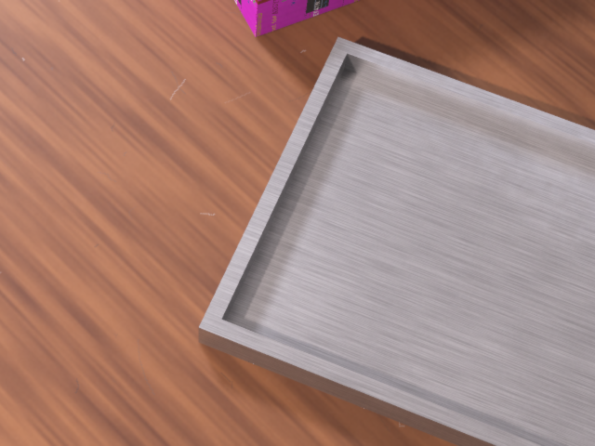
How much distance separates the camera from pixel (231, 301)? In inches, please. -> around 22.0 inches
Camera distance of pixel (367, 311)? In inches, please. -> around 22.5 inches
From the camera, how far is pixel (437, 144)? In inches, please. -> around 24.3 inches
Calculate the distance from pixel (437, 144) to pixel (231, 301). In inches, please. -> around 5.2 inches
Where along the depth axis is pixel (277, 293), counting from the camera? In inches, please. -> around 22.6 inches
